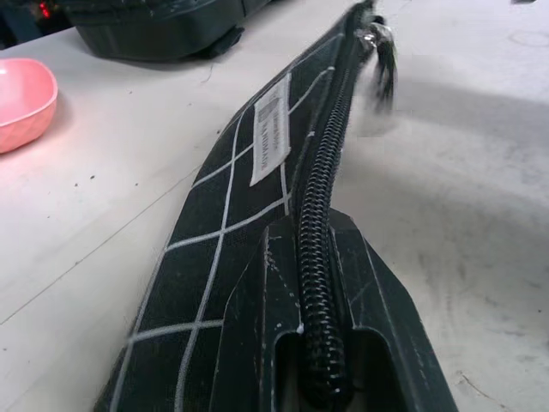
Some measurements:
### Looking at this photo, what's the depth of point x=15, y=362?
14.0cm

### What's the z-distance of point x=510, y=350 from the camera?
12.9cm

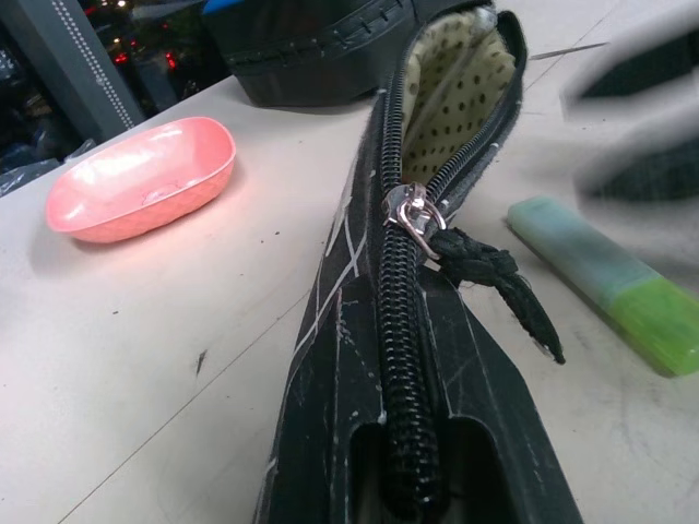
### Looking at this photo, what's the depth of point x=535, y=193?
24.3cm

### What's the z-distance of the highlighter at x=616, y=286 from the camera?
16.7cm

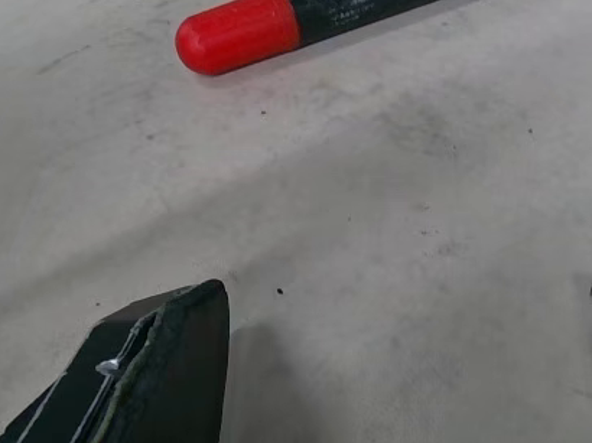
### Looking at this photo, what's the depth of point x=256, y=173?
13.7cm

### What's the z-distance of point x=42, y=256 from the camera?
12.9cm

